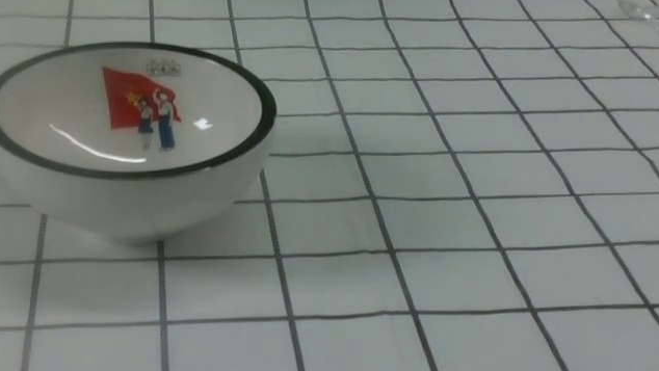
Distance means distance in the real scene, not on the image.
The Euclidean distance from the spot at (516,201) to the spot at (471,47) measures 6.9 inches.
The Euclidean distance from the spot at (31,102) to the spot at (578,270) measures 9.4 inches.
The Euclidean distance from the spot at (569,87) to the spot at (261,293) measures 10.5 inches.
